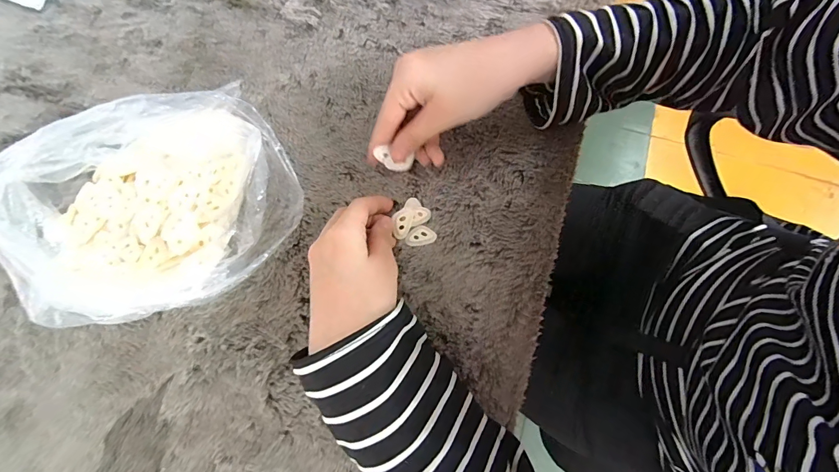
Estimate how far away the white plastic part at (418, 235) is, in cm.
32.5
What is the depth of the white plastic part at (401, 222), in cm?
32.5
